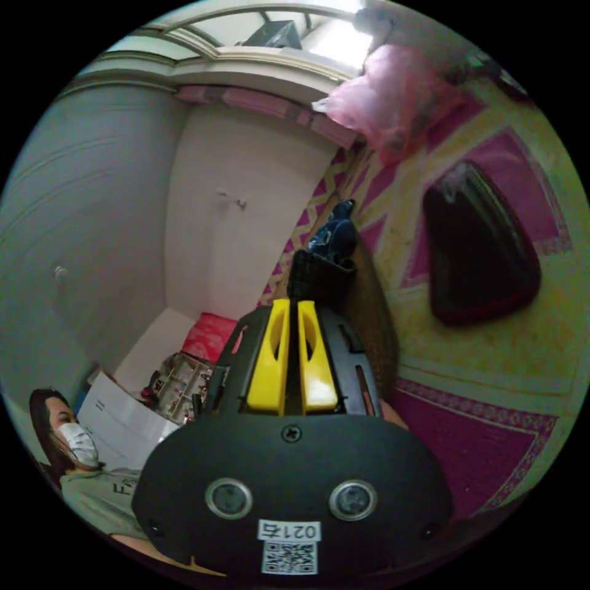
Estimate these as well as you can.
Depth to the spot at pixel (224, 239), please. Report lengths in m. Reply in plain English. The z-distance from the camera to the spot at pixel (224, 239) is 2.132 m.
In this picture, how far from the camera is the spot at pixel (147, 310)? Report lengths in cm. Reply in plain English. The spot at pixel (147, 310) lies at roughly 261.3 cm from the camera.
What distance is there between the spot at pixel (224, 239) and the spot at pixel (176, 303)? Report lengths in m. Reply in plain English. The distance of the spot at pixel (224, 239) from the spot at pixel (176, 303) is about 2.022 m.
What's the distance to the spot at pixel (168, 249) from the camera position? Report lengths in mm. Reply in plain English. The range from the camera to the spot at pixel (168, 249) is 2351 mm.
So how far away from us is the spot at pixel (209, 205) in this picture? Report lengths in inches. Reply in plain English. The estimated depth of the spot at pixel (209, 205) from the camera is 72.8 in.
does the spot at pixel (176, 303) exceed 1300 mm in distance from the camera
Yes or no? yes
